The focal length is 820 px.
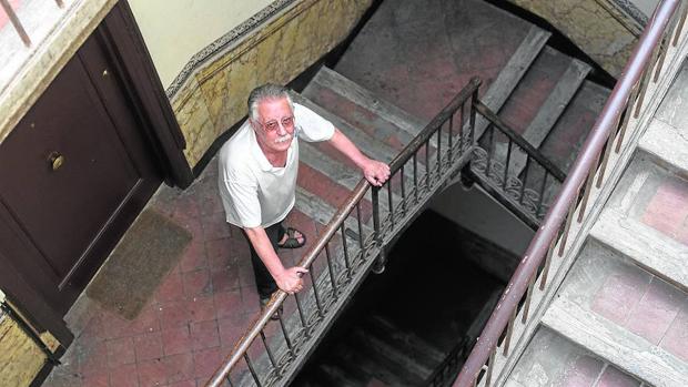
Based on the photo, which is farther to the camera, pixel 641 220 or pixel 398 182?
pixel 398 182

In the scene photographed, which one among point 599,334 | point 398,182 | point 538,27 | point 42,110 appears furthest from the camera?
point 538,27

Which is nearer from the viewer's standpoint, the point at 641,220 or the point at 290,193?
the point at 641,220

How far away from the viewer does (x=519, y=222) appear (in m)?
8.09

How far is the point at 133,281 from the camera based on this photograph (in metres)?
6.32

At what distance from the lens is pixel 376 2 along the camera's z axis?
822 cm

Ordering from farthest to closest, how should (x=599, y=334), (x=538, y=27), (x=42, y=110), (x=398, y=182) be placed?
1. (x=538, y=27)
2. (x=398, y=182)
3. (x=42, y=110)
4. (x=599, y=334)

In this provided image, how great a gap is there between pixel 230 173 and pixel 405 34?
13.2 feet

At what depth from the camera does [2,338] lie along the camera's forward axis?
17.4ft

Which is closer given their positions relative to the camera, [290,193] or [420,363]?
[290,193]

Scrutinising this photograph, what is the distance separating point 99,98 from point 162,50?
0.56 meters

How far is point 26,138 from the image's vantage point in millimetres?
4816

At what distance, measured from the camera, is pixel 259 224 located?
466 cm

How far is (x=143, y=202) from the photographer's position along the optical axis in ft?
21.4

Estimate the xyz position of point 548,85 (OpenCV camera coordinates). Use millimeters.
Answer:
(1969, -1035, 7934)

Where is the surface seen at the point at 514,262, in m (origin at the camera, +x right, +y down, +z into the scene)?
(1.72, 0.69, 8.32)

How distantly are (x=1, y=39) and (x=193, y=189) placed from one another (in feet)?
9.49

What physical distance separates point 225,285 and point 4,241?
1.76 metres

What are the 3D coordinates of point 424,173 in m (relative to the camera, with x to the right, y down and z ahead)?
(0.61, -0.15, 6.30)

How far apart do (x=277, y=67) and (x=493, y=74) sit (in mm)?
2210

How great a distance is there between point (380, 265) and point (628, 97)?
288 cm

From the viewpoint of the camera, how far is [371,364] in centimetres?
819

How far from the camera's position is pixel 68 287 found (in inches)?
236
